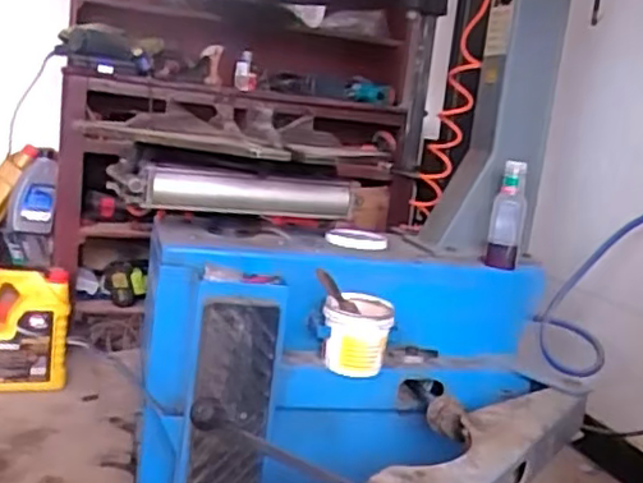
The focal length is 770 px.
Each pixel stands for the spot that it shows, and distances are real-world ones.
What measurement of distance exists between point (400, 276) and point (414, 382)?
0.198 metres

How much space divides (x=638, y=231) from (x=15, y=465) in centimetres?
147.8

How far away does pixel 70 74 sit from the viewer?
6.780 feet

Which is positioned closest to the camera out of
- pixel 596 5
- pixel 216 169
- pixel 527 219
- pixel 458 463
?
pixel 458 463

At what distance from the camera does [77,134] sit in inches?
83.68

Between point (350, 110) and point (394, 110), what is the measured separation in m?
0.135

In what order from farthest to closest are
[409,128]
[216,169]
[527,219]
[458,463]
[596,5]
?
[409,128], [596,5], [527,219], [216,169], [458,463]

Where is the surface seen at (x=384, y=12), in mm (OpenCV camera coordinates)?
(195, -715, 2393)

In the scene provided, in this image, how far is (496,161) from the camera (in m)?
1.688

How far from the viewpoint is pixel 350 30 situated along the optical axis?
2.514 m

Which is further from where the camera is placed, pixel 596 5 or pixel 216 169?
pixel 596 5

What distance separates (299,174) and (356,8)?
1184mm

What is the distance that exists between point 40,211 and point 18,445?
0.771m

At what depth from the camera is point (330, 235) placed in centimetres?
152.0

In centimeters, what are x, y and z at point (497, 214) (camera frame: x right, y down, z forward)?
(34.0, -5.3, 147.5)

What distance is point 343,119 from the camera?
7.832ft

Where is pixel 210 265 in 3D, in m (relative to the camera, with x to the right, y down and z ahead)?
(-0.191, 0.041, 1.319)

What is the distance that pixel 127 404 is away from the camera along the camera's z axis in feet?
6.127

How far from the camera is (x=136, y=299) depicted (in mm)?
2262

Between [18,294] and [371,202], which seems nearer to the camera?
[18,294]

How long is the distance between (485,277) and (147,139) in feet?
2.220

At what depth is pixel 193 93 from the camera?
216.1 centimetres
